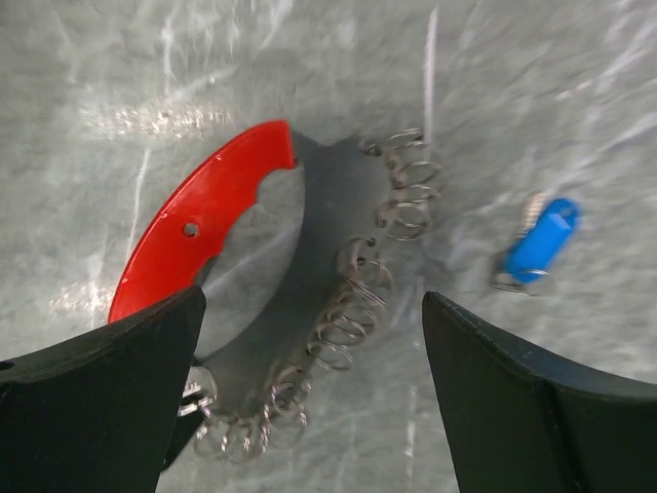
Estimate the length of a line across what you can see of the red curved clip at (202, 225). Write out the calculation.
Actual size ≈ 2.9 cm
Edge pixels: (169, 197), (223, 243)
Apparent size = √((223 − 169)² + (243 − 197)²) = 71 px
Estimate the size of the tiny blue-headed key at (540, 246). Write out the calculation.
Actual size ≈ 4.9 cm
Edge pixels: (514, 278), (576, 203)
Apparent size = √((576 − 514)² + (278 − 203)²) = 97 px
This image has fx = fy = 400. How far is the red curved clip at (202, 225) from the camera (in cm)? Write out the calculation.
Distance from the camera = focal length × actual size ÷ apparent size = 400 × 2.9 ÷ 71 = 16.3 cm
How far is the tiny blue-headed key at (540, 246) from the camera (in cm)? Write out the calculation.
Distance from the camera = focal length × actual size ÷ apparent size = 400 × 4.9 ÷ 97 = 20.2 cm
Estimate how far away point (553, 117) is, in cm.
19.2
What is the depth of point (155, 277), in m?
0.17
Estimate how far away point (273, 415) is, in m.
0.20
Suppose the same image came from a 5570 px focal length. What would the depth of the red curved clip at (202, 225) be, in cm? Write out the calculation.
Distance from the camera = focal length × actual size ÷ apparent size = 5570 × 2.9 ÷ 71 = 227.5 cm
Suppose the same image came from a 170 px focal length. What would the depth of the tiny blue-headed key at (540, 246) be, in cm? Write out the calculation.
Distance from the camera = focal length × actual size ÷ apparent size = 170 × 4.9 ÷ 97 = 8.6 cm
